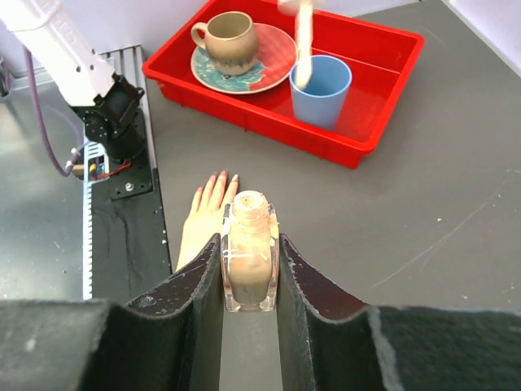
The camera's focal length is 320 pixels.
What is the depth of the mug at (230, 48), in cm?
58.2
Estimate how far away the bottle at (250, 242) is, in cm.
12.0
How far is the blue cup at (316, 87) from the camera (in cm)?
46.8
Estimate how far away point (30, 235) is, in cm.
50.6
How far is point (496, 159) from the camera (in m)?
0.520
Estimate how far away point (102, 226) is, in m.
0.505
